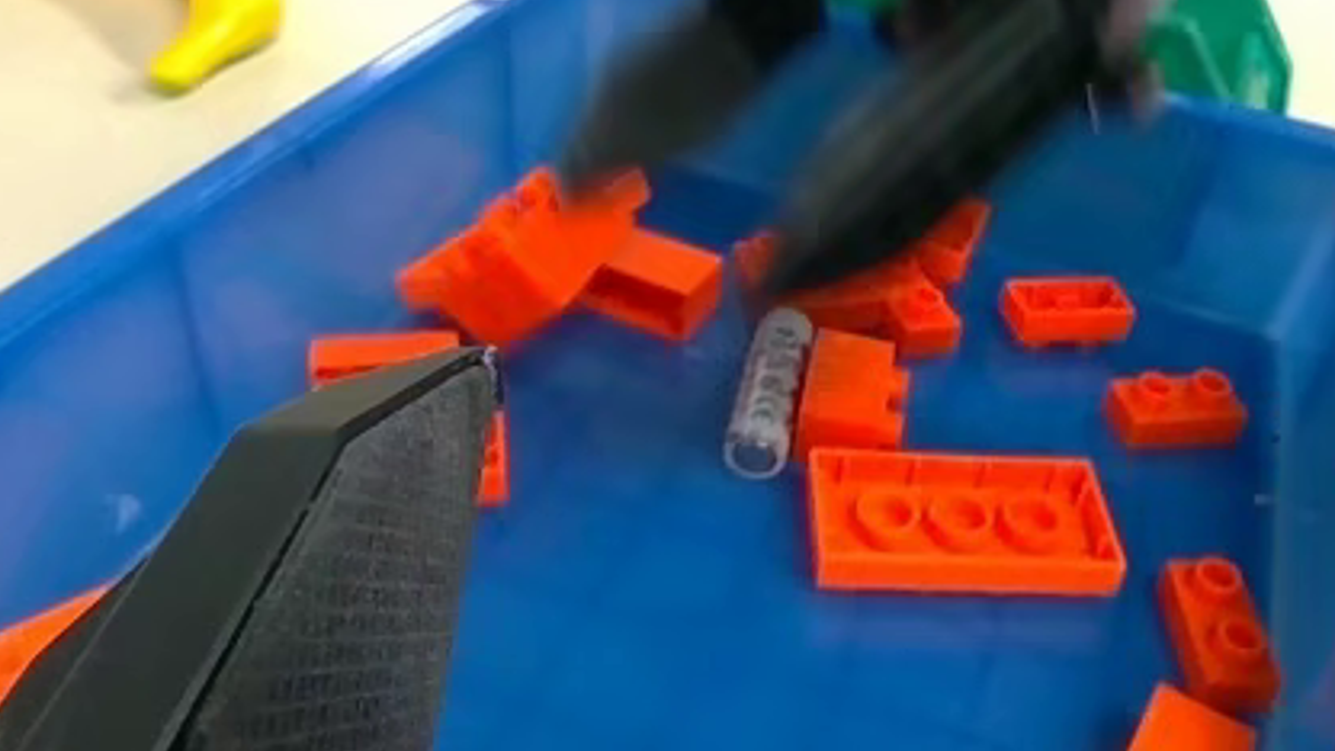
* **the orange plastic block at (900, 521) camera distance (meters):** 0.250
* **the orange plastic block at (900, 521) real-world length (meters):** 0.061
